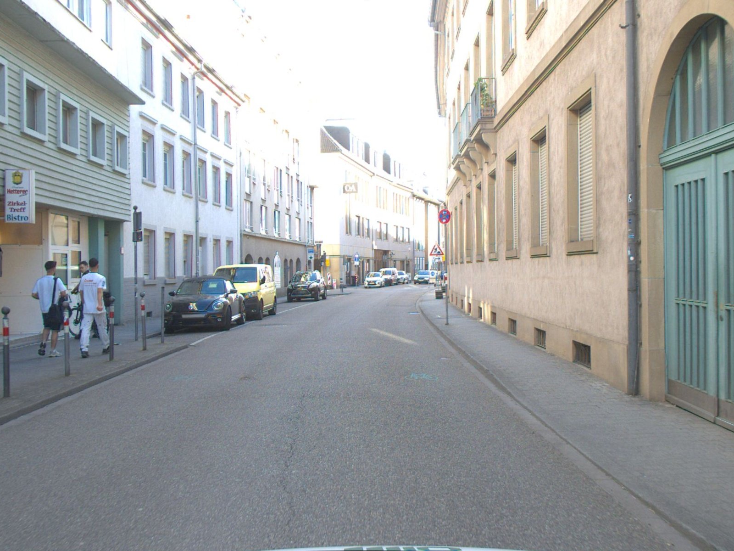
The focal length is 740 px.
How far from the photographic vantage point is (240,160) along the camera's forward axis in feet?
124

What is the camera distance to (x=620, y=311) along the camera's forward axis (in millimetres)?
9672

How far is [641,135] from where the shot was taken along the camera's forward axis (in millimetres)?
9133

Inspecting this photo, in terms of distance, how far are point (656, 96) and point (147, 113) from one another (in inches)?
772

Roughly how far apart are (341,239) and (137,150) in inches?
1892

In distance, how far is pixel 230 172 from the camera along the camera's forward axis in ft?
118

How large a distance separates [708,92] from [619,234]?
2.40 meters

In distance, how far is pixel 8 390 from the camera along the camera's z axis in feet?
32.1

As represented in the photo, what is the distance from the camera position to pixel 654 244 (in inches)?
347

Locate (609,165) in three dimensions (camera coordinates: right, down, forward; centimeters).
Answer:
(327, -141, 1000)

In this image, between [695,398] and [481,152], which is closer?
[695,398]

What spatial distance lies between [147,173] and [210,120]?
320 inches

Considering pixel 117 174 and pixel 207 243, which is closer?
pixel 117 174

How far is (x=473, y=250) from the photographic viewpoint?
24.3 m

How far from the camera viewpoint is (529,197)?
15.1 metres

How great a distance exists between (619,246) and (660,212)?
3.08ft

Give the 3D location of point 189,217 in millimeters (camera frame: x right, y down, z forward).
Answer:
(-7020, -2194, 29219)

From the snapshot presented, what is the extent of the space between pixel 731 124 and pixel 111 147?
17181 mm

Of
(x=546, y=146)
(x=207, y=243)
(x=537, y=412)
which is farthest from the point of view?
(x=207, y=243)

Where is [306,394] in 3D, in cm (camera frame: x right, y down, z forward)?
(-75, 142, 924)

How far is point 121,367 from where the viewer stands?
12017 millimetres

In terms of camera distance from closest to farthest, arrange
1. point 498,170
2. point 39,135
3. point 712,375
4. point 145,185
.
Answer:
point 712,375, point 39,135, point 498,170, point 145,185

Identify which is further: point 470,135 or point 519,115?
point 470,135
